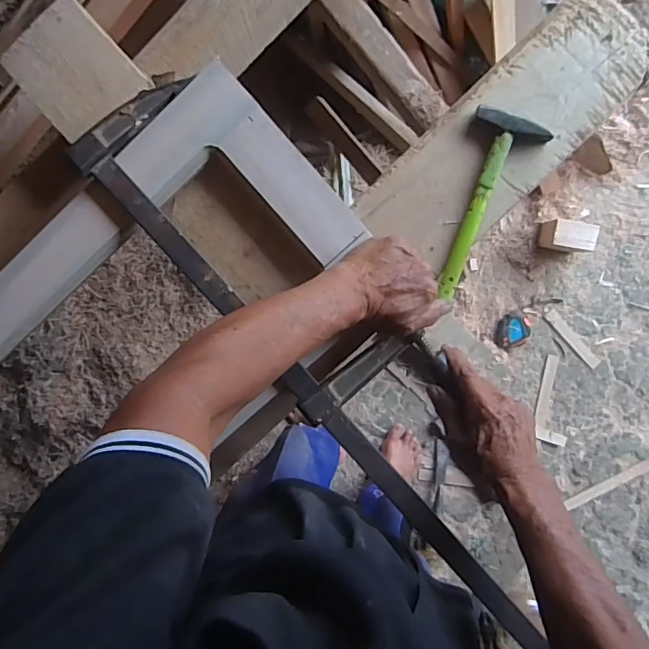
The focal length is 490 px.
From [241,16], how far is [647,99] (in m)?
1.07

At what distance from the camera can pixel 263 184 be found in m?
0.54

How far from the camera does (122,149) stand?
530 millimetres

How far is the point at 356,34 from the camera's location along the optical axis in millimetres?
719

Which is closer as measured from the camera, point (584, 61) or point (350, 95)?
point (584, 61)

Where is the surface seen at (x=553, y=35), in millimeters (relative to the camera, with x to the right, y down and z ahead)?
(263, -334, 602)

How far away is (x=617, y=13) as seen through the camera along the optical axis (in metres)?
0.60

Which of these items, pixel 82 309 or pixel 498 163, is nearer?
pixel 498 163

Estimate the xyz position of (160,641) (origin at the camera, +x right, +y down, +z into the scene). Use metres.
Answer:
(-0.081, 0.155, 0.232)

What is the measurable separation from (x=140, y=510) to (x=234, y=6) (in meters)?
0.60

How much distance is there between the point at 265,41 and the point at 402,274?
0.45 m

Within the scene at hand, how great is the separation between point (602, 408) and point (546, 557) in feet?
3.13

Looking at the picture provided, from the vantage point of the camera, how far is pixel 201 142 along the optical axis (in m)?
0.53

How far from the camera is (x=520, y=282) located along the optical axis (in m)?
1.29

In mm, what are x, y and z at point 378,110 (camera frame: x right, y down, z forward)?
(97, -394, 934)

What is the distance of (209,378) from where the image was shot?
1.116 ft

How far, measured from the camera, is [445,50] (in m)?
1.05

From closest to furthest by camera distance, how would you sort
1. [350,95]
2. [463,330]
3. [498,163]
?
1. [498,163]
2. [350,95]
3. [463,330]

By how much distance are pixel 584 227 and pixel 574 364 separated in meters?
0.34

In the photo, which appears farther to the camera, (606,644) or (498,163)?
(498,163)

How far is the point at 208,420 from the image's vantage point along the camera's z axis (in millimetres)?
339

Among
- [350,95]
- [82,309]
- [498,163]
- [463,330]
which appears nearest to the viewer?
[498,163]

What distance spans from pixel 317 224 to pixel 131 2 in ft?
1.46
